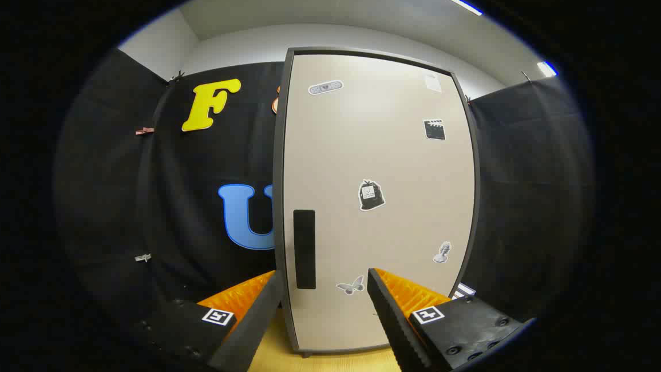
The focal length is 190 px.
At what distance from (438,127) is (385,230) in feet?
0.74

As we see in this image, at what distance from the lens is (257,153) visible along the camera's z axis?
0.68m

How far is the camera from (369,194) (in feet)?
0.91

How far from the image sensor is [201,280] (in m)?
0.60

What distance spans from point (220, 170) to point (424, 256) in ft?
2.41

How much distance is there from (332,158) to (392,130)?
0.369 feet

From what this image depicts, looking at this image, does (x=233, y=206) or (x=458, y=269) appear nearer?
(x=458, y=269)

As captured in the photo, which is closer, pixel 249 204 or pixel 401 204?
pixel 401 204

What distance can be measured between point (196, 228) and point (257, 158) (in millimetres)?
426

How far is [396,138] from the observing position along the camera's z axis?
279 mm

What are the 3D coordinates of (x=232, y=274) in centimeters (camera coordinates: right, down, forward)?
(-41.6, 42.8, 63.4)

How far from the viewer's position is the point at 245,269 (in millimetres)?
645

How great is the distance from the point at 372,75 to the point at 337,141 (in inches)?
6.69

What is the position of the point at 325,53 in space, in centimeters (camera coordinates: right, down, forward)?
(-0.8, -29.8, 27.7)

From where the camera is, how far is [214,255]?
62.5 cm

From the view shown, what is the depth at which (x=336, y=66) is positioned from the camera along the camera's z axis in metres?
0.28

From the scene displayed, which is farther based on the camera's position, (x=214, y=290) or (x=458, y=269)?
(x=214, y=290)

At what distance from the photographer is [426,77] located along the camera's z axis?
28.4cm

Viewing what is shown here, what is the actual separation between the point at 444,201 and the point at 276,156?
28.9 centimetres

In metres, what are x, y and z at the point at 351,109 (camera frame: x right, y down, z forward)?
(0.033, -0.142, 0.277)

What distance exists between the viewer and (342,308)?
0.892 feet
